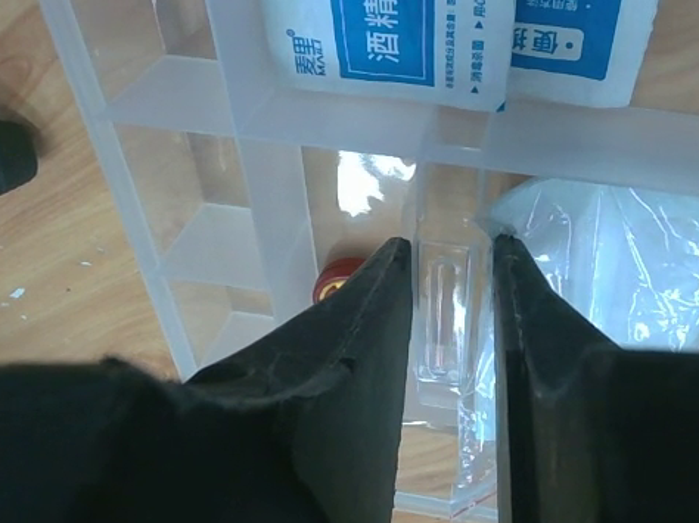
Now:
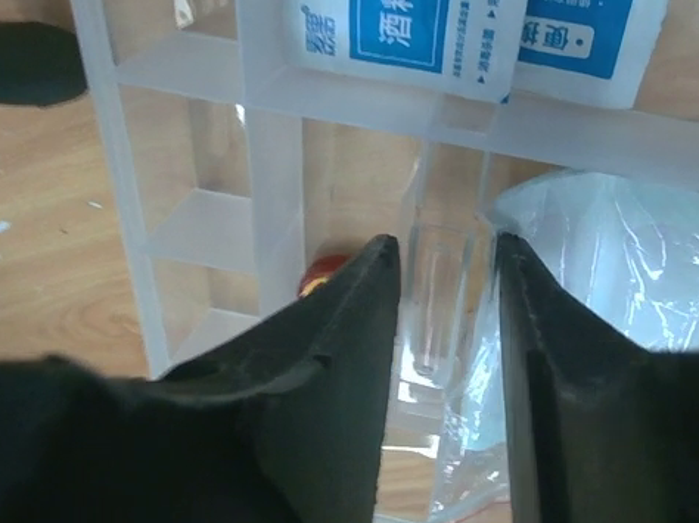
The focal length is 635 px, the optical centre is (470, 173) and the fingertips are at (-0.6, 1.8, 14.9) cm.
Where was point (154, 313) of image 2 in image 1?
[176, 329]
